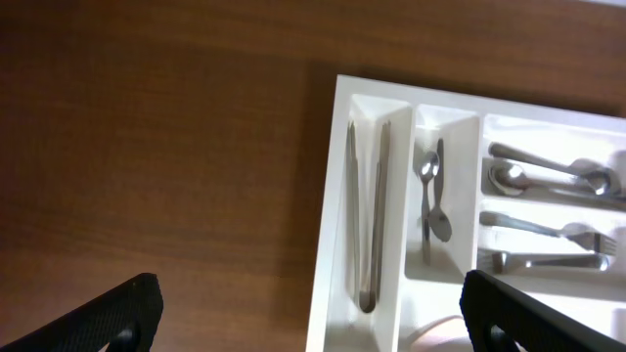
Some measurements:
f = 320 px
Compared with the jaws, the spoon at column 428, row 165 is off to the right.
Looking down the gripper's axis, the fingertips are behind the spoon at column 428, row 165 by 0.299 meters.
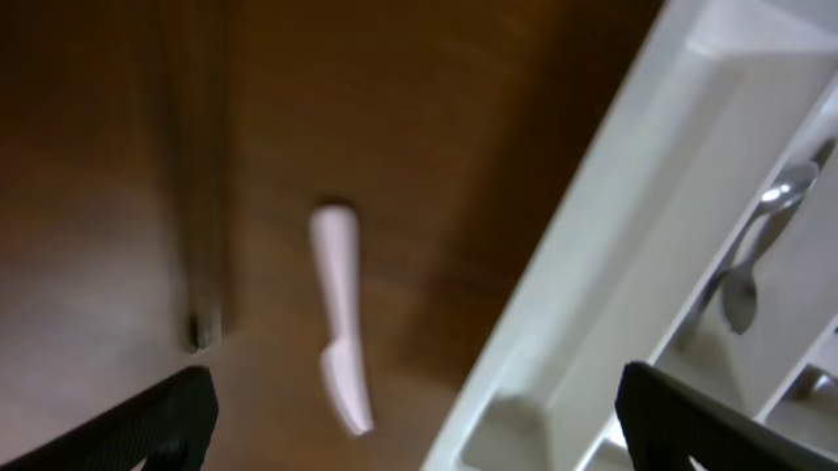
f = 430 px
Compared with the jaws, the spoon at column 783, row 195 is off to the right.
Looking down the gripper's axis, the fingertips are behind the spoon at column 783, row 195 by 0.178 meters.
